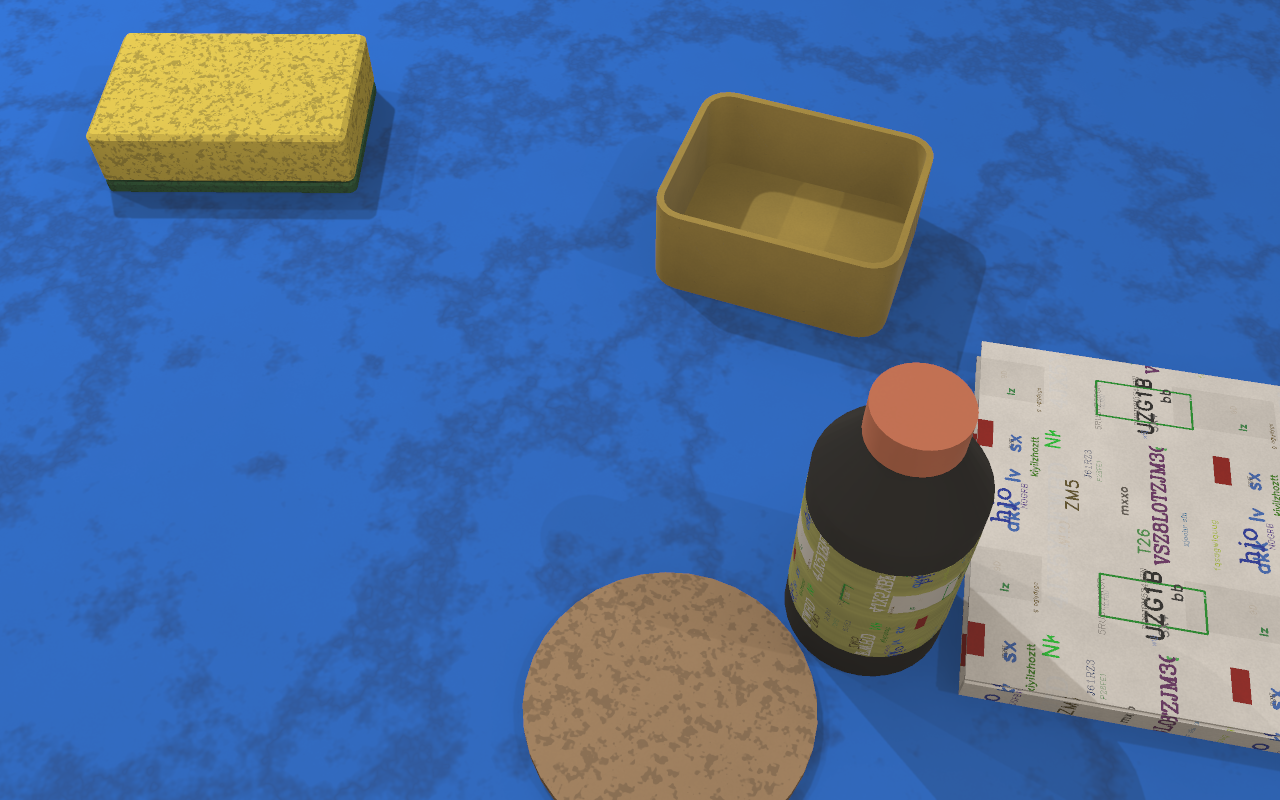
**Could you estimate how far the coaster seen at (x=669, y=696) is from the camera in cm? Just the number.**
41.6

**Could you estimate how far point (x=65, y=388) is from the camera in cm? Just the number.**
49.6

**Could you estimate how far the bottle seen at (x=889, y=522) is from the camera in cm? Just the number.**
35.8

**Could you estimate how far the sponge seen at (x=235, y=113) is from the camera in cm? Just the number.**
54.3

**Could you estimate how far point (x=8, y=123) is from the camera in cm? Just the number.**
58.8

**Could you estimate how far the tray seen at (x=792, y=201) is from the camera in cm? Just the number.**
55.4

**Say the depth of point (x=989, y=414). (in cm) Just the number.**
47.7

